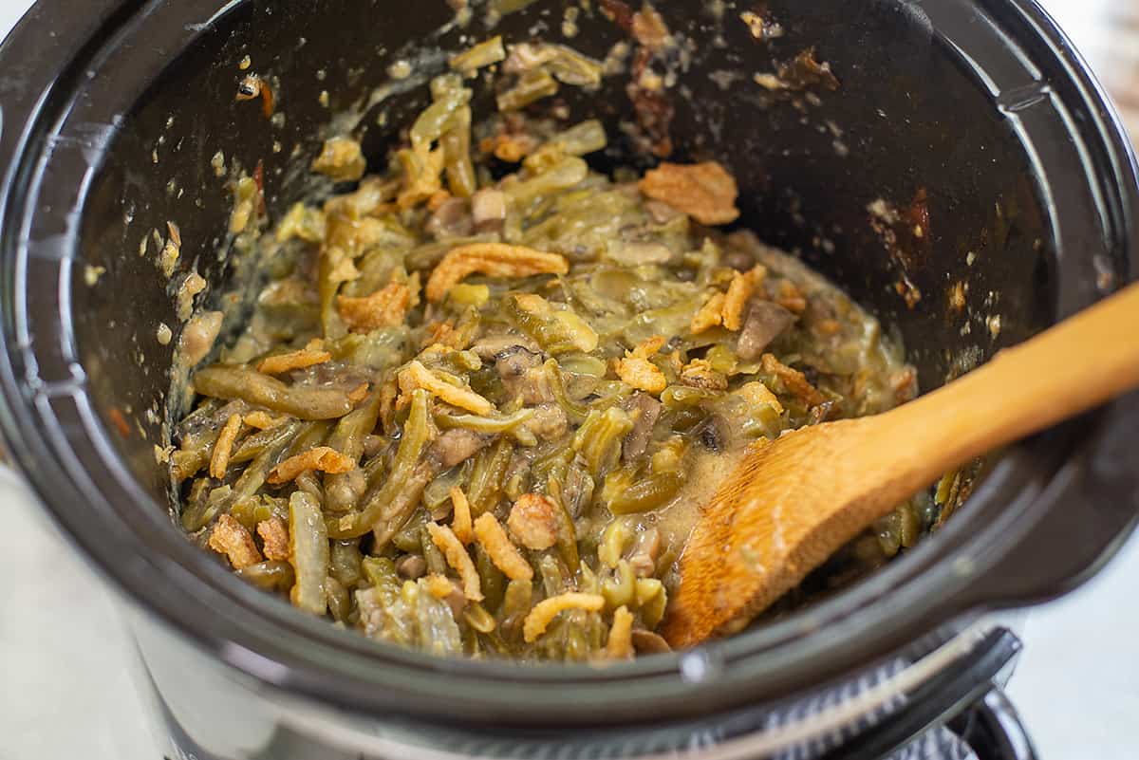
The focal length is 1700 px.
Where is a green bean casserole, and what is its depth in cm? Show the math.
Position in the image: (512, 380)
Edge pixels: (170, 466), (865, 312)
Size in the image = √((865 − 170)² + (466 − 312)²) = 712 px
True size ≈ 21.5 cm
Depth = focal length × true size / size in the image = 1700 × 21.5 / 712 = 51.3 cm
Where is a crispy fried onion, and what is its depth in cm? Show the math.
Position in the image: (490, 265)
Edge pixels: (427, 279), (564, 256)
Size in the image = √((564 − 427)² + (279 − 256)²) = 139 px
True size ≈ 4.4 cm
Depth = focal length × true size / size in the image = 1700 × 4.4 / 139 = 53.8 cm
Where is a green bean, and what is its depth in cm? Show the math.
Position in the image: (271, 393)
Edge pixels: (194, 376), (351, 410)
Size in the image = √((351 − 194)² + (410 − 376)²) = 161 px
True size ≈ 4.8 cm
Depth = focal length × true size / size in the image = 1700 × 4.8 / 161 = 50.7 cm
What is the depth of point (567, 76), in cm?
56.9
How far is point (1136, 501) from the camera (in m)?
0.385
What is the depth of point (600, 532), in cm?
48.7
